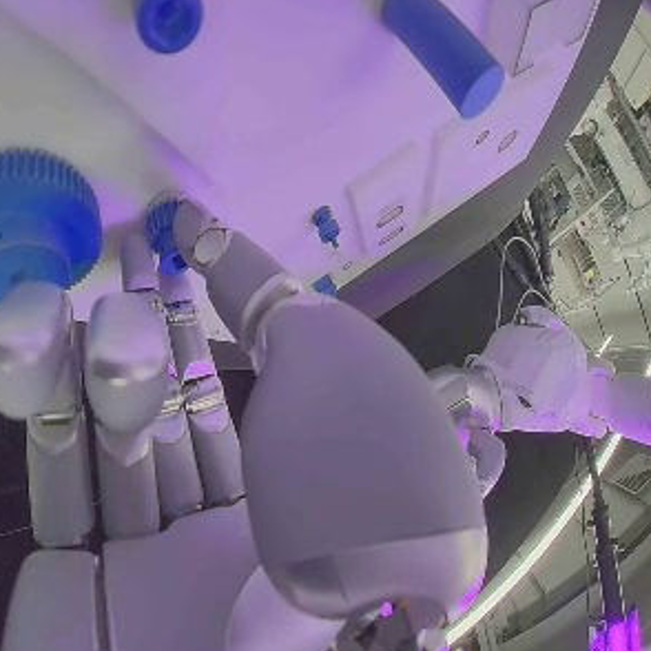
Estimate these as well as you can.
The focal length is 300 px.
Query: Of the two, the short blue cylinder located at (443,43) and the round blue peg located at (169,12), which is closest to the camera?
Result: The round blue peg.
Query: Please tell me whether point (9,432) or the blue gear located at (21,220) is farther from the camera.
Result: Point (9,432).
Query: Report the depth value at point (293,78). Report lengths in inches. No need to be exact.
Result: About 3 inches.
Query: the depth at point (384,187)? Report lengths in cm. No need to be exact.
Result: About 19 centimetres.
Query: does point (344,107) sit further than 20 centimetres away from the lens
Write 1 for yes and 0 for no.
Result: 0
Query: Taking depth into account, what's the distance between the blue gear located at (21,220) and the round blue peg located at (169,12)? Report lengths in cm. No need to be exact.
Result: About 7 centimetres.
